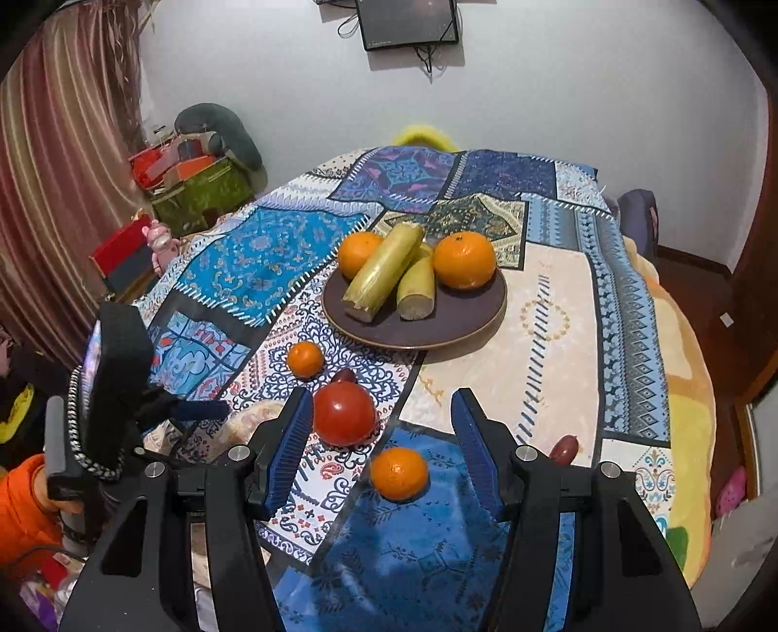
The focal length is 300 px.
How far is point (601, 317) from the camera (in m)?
0.26
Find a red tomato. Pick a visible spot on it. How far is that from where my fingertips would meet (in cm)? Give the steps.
Where the fingertips would meet: at (383, 405), depth ≈ 12.9 cm
Red tomato: at (344, 411), depth ≈ 19.7 cm
Forward = object depth - fingertip depth = 19.7 - 12.9 = 6.8 cm
Right of the fingertips ≈ -2.6 cm
Down from the fingertips ≈ 2.4 cm
Distance = √(forward² + right² + down²) = √(6.8² + (-2.6)² + 2.4²) = 7.7 cm
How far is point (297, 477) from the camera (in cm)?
19.7
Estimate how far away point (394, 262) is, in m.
0.28
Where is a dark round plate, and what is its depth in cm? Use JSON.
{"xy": [460, 314], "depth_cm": 28.4}
